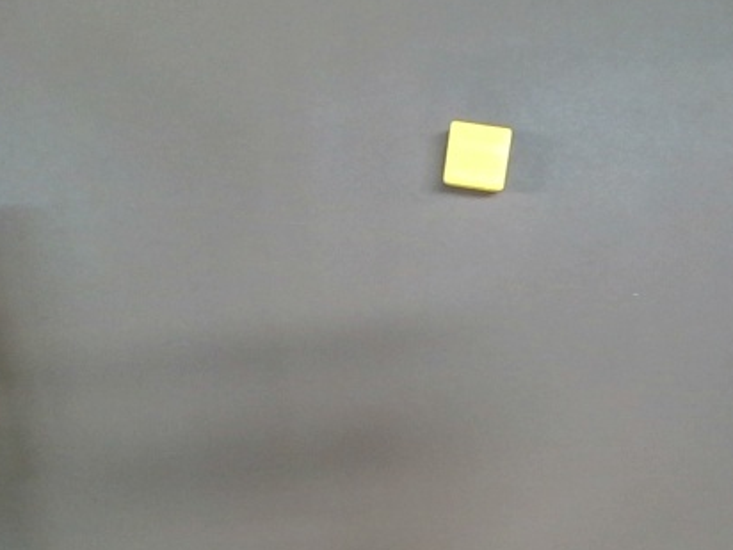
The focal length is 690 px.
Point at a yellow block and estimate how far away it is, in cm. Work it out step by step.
Position in the image: (475, 146)
Endpoints: (473, 190), (481, 124)
Apparent span = √((481 - 473)² + (190 - 124)²) = 66 px
Real span ≈ 5.2 cm
Depth = focal length × real span / apparent span = 690 × 5.2 / 66 = 54.4 cm
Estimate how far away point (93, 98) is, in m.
0.59
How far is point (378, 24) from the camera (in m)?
0.58
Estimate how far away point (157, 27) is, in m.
0.58
